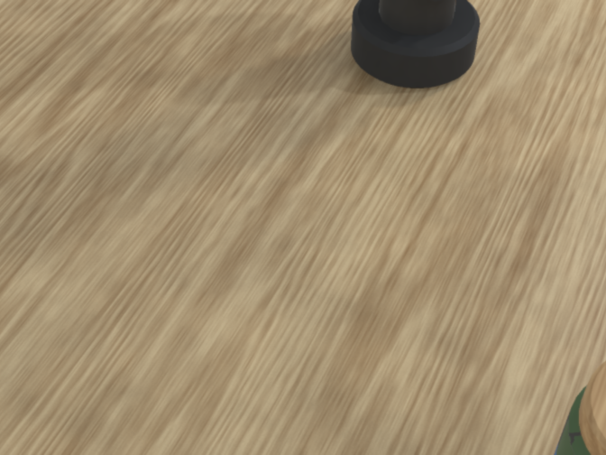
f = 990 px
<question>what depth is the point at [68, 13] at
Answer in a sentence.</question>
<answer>The distance between the camera and the point at [68, 13] comes out to 771mm.</answer>
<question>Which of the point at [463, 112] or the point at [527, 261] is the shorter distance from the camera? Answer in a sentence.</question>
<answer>Of the point at [463, 112] and the point at [527, 261], the lower depth value goes to the point at [527, 261].</answer>
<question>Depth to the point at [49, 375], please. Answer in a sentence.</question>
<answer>The camera is separated from the point at [49, 375] by 538mm.</answer>
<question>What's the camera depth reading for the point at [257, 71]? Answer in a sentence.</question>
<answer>The distance from the camera to the point at [257, 71] is 722mm.</answer>
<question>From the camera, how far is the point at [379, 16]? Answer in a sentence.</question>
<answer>The point at [379, 16] appears at a camera distance of 711mm.</answer>
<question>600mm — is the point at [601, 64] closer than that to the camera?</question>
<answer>No.</answer>
